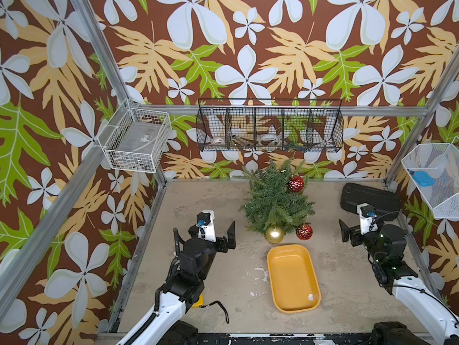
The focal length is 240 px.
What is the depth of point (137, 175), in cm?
104.7
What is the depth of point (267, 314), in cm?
82.6
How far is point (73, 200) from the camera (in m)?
0.635
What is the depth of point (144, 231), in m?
1.092
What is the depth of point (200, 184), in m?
1.247
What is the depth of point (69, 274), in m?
0.660
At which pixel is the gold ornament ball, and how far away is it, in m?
(274, 234), 0.730 m
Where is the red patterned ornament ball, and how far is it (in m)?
(295, 183), 0.735 m
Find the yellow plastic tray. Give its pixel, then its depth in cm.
(295, 289), 85.8 cm
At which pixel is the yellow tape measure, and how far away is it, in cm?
(226, 316), 81.6 cm
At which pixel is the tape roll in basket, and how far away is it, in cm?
(273, 138), 99.5 cm
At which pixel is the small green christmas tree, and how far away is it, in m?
(269, 200), 0.782 m
